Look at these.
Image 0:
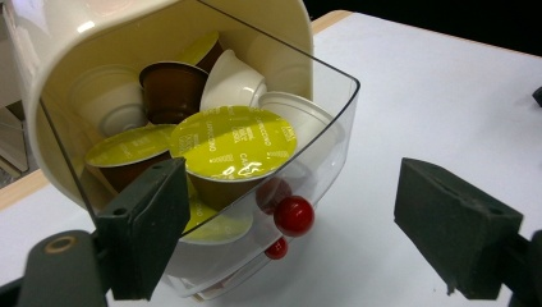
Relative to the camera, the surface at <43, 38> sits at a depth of 9 cm.
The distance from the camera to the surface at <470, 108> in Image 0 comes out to 32 cm.
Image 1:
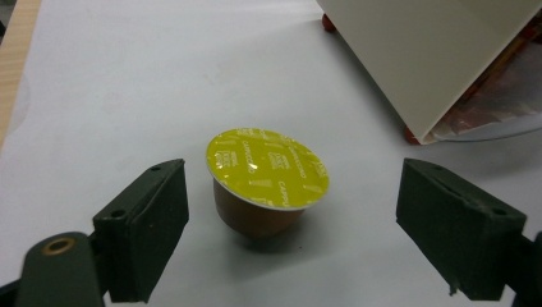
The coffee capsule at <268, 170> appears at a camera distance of 11 cm.
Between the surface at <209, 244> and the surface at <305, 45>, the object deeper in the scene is the surface at <305, 45>.
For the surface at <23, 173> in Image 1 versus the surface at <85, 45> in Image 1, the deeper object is the surface at <85, 45> in Image 1.
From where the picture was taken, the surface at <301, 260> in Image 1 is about 13 cm away.
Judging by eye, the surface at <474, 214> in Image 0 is 6 cm from the camera.
